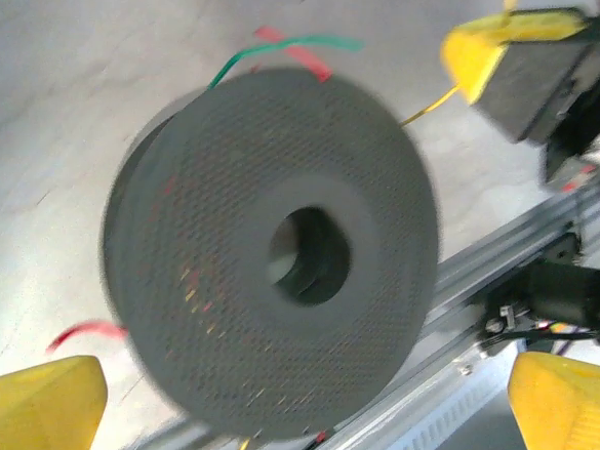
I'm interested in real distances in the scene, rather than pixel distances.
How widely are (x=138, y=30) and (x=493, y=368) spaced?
1.449 ft

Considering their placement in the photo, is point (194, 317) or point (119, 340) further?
point (119, 340)

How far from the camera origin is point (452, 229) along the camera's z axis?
375 mm

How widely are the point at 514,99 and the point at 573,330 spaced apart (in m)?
0.29

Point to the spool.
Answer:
(278,252)

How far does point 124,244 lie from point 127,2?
5.77 inches

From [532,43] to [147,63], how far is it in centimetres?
20.4

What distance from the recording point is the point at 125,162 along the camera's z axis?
0.716 feet

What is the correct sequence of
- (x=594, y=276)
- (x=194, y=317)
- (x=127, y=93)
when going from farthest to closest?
(x=594, y=276) > (x=127, y=93) > (x=194, y=317)

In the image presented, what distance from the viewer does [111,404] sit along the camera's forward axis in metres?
0.23

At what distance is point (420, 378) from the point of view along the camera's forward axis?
364 mm

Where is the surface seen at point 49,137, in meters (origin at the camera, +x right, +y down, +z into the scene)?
(-0.130, -0.045, 0.208)

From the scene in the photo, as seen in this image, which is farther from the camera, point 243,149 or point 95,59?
point 95,59

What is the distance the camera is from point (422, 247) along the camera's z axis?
25.8cm

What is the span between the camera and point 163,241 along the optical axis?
0.572 feet

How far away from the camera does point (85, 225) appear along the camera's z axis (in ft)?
0.72

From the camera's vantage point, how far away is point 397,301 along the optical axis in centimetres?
25.1

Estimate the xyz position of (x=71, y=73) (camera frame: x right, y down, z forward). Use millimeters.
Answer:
(-121, -80, 211)
